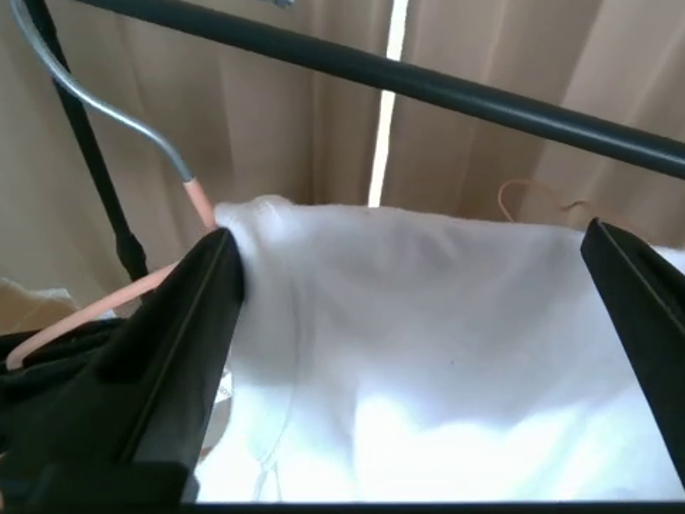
the surface at <515, 147> distance from viewpoint ... 53.8 cm.
the surface at <73, 293> → the surface at <344, 103> length ... 86.0 cm.
less depth (the surface at <73, 293> vs the surface at <306, 90>) ... The surface at <306, 90>.
camera depth of the surface at <680, 237> ... 52.3 cm.
lens-to-surface at <330, 160> distance ... 64.2 cm.
Distance (the surface at <306, 90>, the surface at <515, 147>) ... 27.1 cm.
measured distance the surface at <518, 114> to the surface at <680, 237> ... 37.3 cm.
the surface at <518, 114> z-depth ... 30.3 cm.
